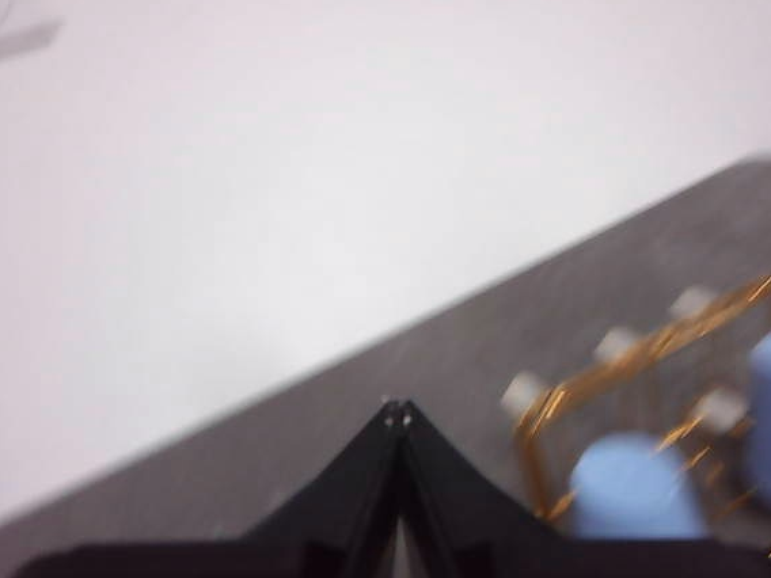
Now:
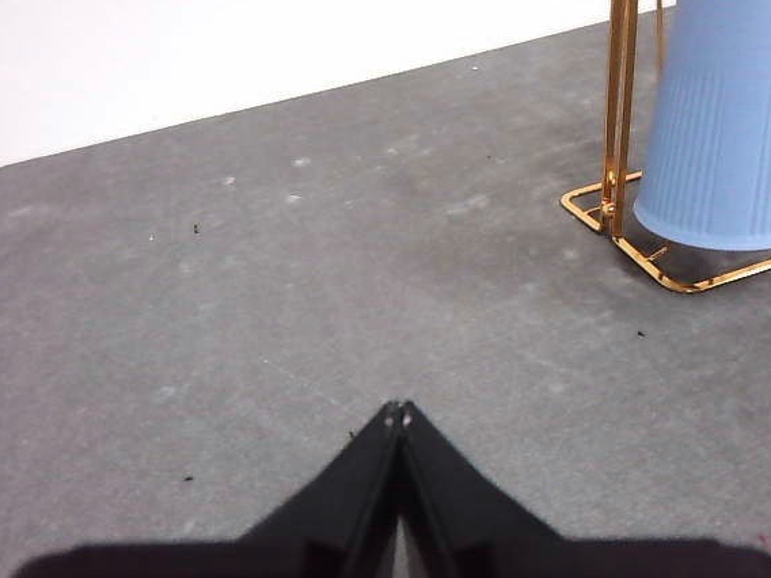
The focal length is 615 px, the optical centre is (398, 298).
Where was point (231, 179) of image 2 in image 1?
hidden
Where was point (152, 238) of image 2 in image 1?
out of view
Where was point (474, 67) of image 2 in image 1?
[400, 357]
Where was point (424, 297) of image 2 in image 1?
out of view
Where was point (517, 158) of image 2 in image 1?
hidden
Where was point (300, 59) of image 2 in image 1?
[250, 379]
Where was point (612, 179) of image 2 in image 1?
hidden
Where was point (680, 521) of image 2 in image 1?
out of view
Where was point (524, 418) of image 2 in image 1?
out of view
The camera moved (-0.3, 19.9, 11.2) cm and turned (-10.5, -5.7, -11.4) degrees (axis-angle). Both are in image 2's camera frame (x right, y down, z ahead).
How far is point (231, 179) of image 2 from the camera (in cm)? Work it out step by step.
Match in image 1: hidden, so can't triangulate
Depth ≈ 54.8 cm
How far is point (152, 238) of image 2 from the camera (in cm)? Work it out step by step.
Match in image 1: out of view, so can't triangulate
Depth ≈ 47.8 cm
